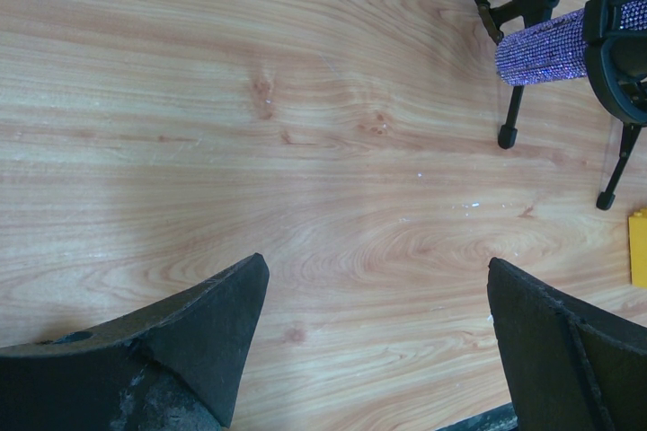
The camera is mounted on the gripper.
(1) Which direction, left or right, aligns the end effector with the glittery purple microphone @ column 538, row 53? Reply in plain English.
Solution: Right, judging by the image.
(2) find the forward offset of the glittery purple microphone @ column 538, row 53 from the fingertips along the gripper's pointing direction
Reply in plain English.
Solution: About 146 millimeters along the axis.
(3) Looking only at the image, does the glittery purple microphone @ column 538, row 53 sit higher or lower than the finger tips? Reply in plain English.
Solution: The glittery purple microphone @ column 538, row 53 is higher in the image.
